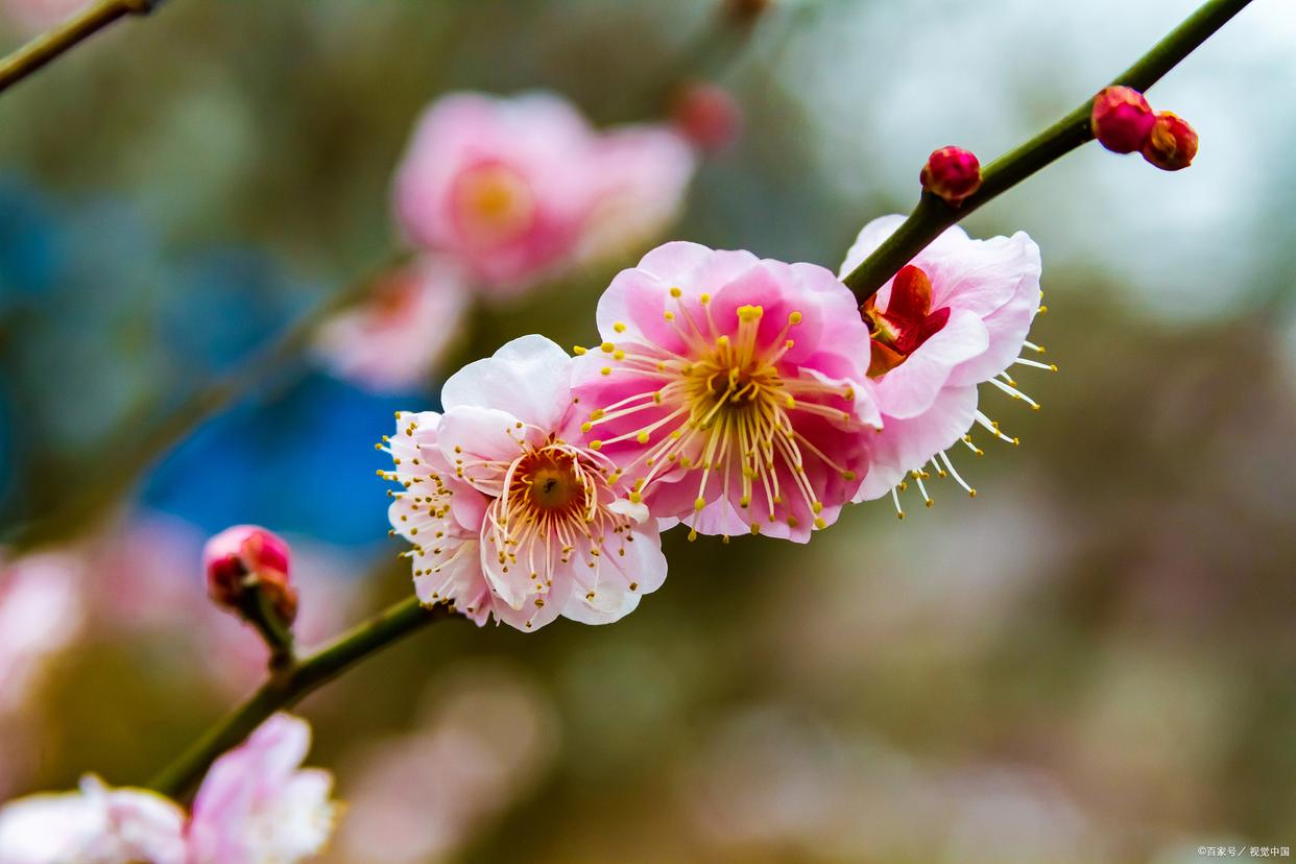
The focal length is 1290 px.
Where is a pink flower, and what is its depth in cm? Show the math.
Location: (733, 390)
Opposite edges: (614, 284), (849, 497)
Size in the image = √((849 − 614)² + (497 − 284)²) = 317 px
Real size ≈ 2.6 cm
Distance from the camera = focal length × real size / size in the image = 1290 × 2.6 / 317 = 10.6 cm
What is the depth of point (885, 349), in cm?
10.8
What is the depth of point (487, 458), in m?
0.11
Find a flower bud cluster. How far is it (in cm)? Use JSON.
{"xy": [1142, 128], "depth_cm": 9.6}
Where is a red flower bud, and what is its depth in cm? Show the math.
Location: (249, 570)
Opposite edges: (210, 540), (295, 606)
Size in the image = √((295 − 210)² + (606 − 540)²) = 108 px
Real size ≈ 1.0 cm
Distance from the camera = focal length × real size / size in the image = 1290 × 1.0 / 108 = 11.9 cm
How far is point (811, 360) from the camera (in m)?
0.10
